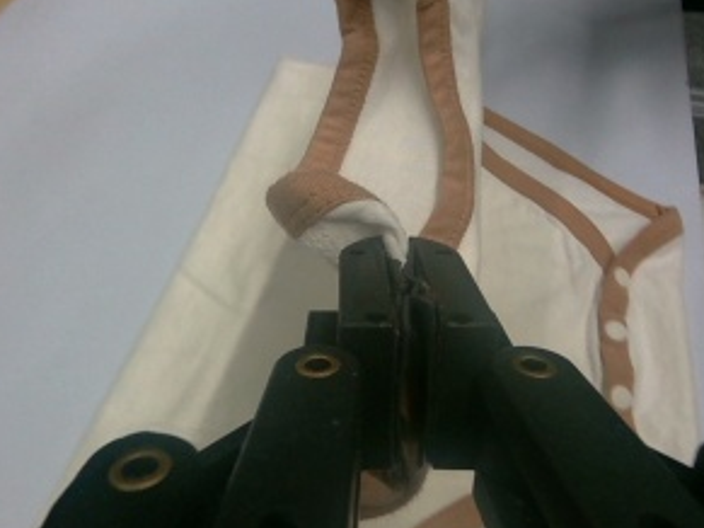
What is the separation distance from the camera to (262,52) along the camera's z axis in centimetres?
35.2

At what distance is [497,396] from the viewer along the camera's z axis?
7.0cm

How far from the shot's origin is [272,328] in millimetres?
230

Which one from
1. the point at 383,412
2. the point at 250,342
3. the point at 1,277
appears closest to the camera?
the point at 383,412

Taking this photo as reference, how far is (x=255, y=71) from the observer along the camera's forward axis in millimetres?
340

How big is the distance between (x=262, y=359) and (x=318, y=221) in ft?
0.40

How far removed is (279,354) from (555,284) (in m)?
0.12

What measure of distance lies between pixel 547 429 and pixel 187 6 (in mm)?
423

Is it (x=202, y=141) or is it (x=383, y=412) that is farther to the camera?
(x=202, y=141)

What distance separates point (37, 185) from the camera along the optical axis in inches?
11.60

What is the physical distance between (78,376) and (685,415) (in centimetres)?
24.4

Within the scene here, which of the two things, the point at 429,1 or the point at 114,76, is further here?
the point at 114,76

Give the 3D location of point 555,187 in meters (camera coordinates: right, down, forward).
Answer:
(0.102, -0.038, 0.264)

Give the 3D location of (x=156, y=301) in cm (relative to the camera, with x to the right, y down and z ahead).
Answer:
(-9.1, 1.8, 24.3)

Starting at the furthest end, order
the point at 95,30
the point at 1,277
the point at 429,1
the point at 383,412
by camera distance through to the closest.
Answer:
1. the point at 95,30
2. the point at 1,277
3. the point at 429,1
4. the point at 383,412

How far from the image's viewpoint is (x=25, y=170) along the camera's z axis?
0.993 ft

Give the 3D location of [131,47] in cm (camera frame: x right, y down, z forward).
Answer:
(-15.6, -15.3, 36.9)

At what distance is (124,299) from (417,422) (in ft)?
0.65

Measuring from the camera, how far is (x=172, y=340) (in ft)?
0.76

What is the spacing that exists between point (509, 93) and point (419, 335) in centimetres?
26.2

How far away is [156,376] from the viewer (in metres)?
0.22

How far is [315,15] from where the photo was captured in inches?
14.61

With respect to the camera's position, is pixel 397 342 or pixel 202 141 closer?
pixel 397 342
